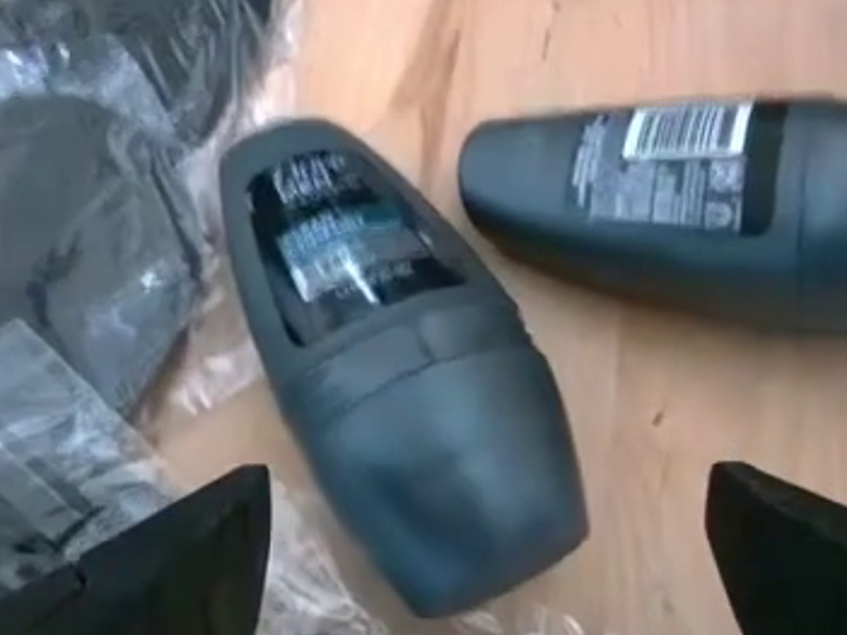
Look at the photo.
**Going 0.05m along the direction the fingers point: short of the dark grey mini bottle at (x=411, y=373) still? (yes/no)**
No

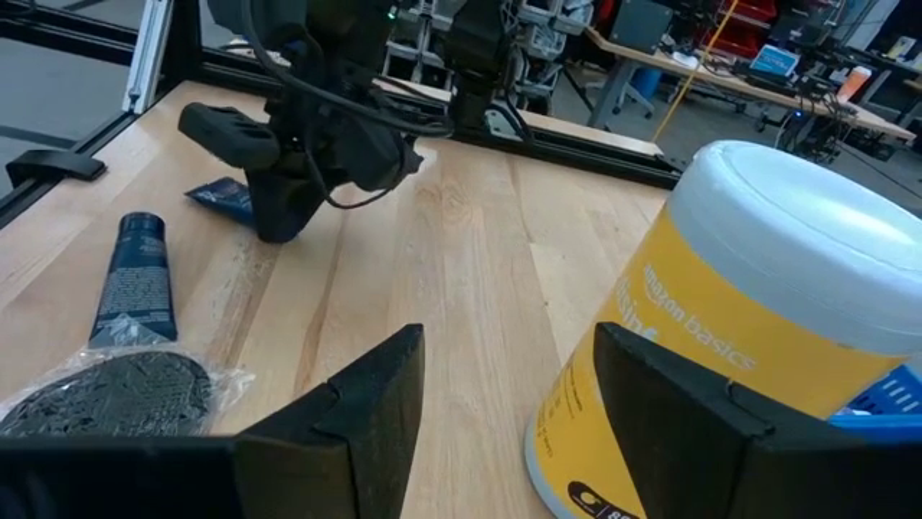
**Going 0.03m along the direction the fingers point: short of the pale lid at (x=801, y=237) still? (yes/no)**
Yes

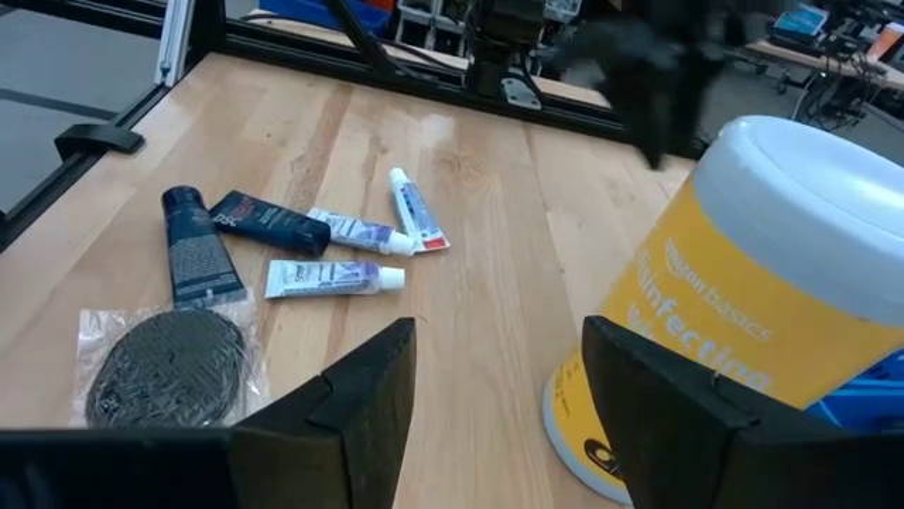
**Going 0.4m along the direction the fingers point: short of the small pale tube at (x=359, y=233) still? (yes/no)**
No

